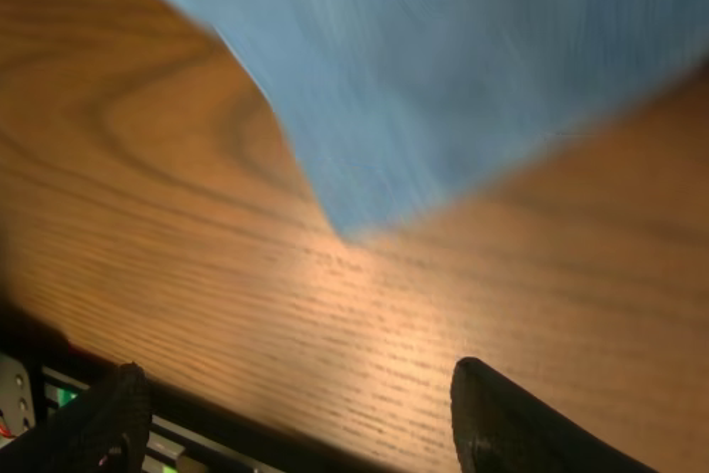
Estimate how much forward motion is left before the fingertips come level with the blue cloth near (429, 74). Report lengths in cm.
11.3
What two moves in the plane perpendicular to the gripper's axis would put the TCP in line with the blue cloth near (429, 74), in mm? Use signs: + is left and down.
-52, -52
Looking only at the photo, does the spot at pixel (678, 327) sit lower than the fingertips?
no
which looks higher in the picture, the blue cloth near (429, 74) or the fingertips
the blue cloth near (429, 74)
